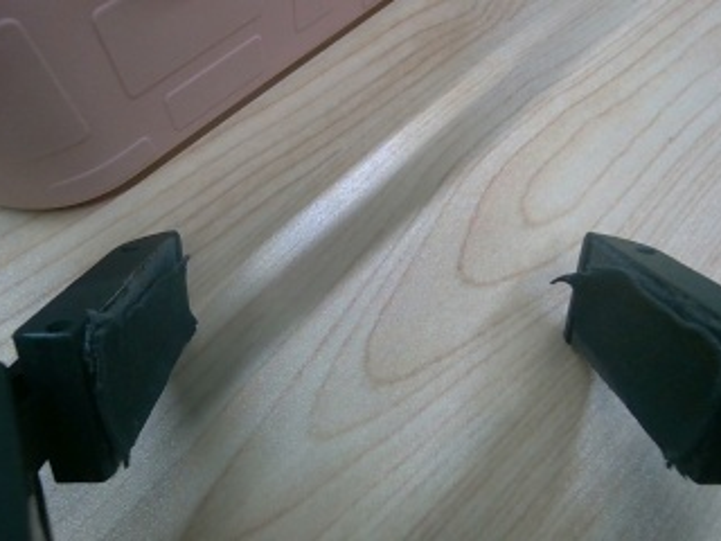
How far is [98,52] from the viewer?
82 mm

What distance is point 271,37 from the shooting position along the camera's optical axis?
113mm

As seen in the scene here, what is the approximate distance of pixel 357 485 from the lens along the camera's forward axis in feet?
0.29

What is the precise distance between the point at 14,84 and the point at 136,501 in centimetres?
7.4

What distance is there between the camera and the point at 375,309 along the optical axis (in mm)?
104

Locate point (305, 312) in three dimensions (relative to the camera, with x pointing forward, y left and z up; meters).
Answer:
(0.103, 0.012, -0.009)

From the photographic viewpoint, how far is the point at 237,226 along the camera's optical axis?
0.364 ft

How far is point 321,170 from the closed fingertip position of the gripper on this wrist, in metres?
0.04

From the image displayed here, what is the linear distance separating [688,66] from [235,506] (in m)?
0.16

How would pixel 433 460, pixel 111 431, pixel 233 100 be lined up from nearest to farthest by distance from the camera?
pixel 111 431 → pixel 433 460 → pixel 233 100

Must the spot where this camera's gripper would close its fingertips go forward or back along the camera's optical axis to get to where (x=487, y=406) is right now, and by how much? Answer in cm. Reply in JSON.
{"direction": "back", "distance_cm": 1.8}

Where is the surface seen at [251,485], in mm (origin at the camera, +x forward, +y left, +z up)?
(89, 20, -39)

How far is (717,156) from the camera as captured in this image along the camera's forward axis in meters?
0.12

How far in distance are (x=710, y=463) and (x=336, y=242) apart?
0.07m

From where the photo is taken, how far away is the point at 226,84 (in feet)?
0.37

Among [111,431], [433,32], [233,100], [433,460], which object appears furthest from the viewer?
[433,32]

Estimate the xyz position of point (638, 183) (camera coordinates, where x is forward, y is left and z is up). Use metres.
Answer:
(0.120, -0.067, 0.021)

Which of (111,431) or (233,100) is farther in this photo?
(233,100)

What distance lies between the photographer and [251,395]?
0.10m

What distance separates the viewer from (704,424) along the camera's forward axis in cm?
6.4

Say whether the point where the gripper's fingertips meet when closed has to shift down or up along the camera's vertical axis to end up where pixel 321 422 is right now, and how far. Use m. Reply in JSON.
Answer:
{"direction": "down", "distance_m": 0.022}

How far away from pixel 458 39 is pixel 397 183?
5.3 centimetres

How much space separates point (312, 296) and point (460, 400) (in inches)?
1.45

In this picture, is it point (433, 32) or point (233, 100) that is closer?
point (233, 100)

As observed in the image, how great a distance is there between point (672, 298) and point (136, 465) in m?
0.09

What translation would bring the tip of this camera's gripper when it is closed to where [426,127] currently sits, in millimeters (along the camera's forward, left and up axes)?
(11, -11, 44)
